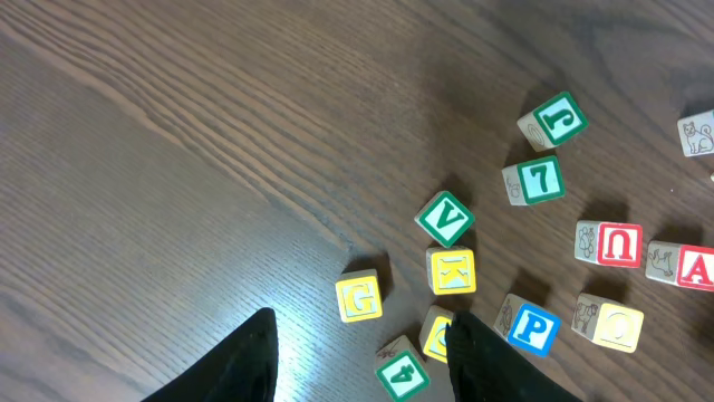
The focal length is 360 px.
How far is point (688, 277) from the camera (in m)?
0.250
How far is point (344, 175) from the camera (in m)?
0.292
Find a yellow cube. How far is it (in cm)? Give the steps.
Position in the image: (358, 286)
Edge pixels: (355, 273), (362, 320)
Size in pixels = sqrt((362 - 355)**2 + (320 - 273)**2) = 48 px
Real size ~ 3.4 cm
Distance from the camera = focal length * real size / size in pixels = 360 * 3.4 / 48 = 25.5 cm
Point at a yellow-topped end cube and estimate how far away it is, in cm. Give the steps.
Position in the image: (618, 328)
Edge pixels: (597, 321), (640, 333)
Size in pixels = sqrt((640 - 597)**2 + (333 - 321)**2) = 45 px
Real size ~ 3.0 cm
Distance from the camera = focal length * real size / size in pixels = 360 * 3.0 / 45 = 24.0 cm
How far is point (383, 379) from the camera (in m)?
0.259
